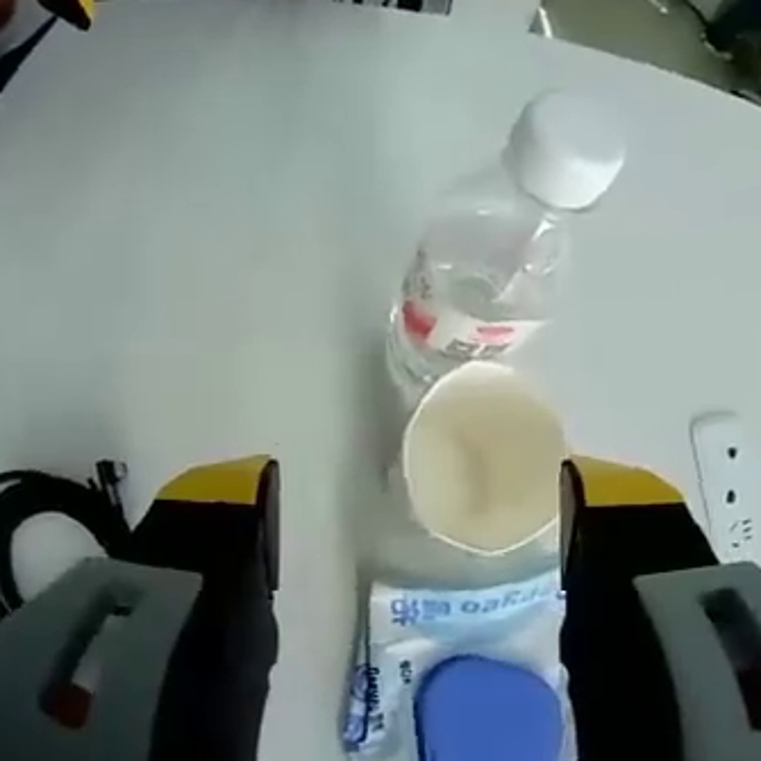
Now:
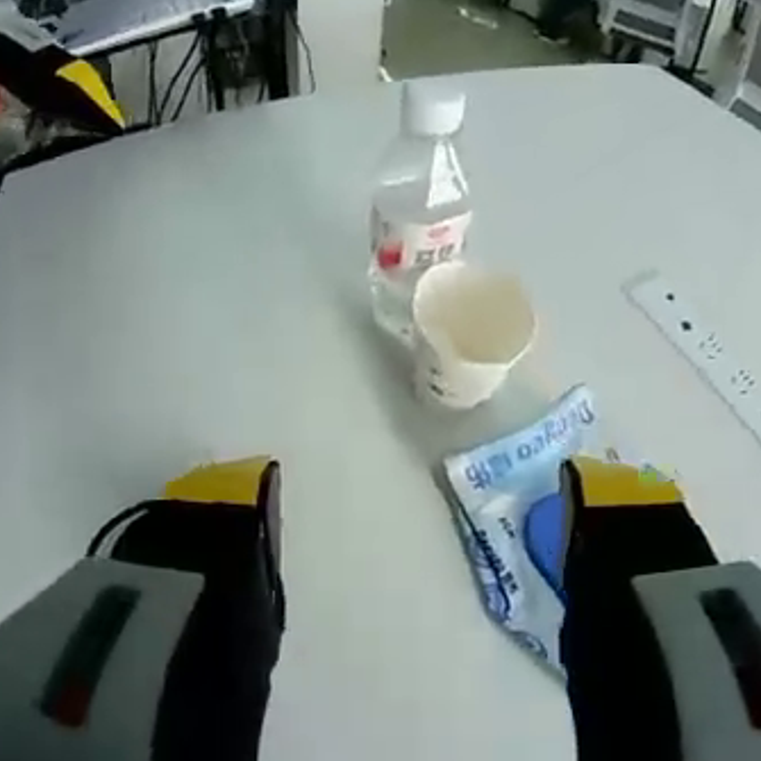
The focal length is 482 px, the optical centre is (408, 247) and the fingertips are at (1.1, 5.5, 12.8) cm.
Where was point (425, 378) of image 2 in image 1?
[403, 474]
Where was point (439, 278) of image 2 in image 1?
[469, 379]
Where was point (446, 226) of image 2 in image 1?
[506, 326]
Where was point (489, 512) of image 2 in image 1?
[395, 652]
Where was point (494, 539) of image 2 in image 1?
[384, 680]
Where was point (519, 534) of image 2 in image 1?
[415, 682]
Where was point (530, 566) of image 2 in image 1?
[408, 714]
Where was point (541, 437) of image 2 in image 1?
[498, 600]
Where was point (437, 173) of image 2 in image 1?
[530, 261]
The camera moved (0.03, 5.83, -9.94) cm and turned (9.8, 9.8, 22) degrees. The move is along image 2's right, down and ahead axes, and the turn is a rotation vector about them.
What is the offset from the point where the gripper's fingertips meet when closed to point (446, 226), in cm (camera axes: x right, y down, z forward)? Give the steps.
In image 1: (506, 326)
Lens distortion: small
Without the rotation = (506, 326) rotated by (-9.8, -9.8, -22) degrees = (464, 381)
Shift in y = 381 − 226 = 155 px
Pixels from centre = 381 − 247 = 134 px
Depth = (focal length × move down − pixels from centre × move ahead) / shift = (482 × 5.83 − 134 × (-9.94)) / 155 = (2810.06 − (-1331.96)) / 155 = 4142.02 / 155 = 26.7 cm
Right of the camera = (x − centre x) × depth / focal length = (446 − 408) × 26.7 / 482 = 2.1 cm
Down from the camera = (y − centre y) × depth / focal length = (226 − 247) × 26.7 / 482 = -1.2 cm
From the fingertips = (right, down, depth) − fingertips = (2.1, -1.2, 26.7) − (1.1, 5.5, 12.8) = (1.0, -6.7, 13.9) cm
Between the fingers? no
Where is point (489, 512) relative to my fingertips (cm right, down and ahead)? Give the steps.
In image 1: (395, 652)
Lens distortion: too large to triangulate
Depth ≈ 23.0 cm
Right of the camera ≈ 4.4 cm
Down from the camera ≈ 14.4 cm
From the fingertips = (right, down, depth) − fingertips = (4.4, 14.4, 23.0) − (1.1, 5.5, 12.8) = (3.3, 8.9, 10.2) cm
Between the fingers? no
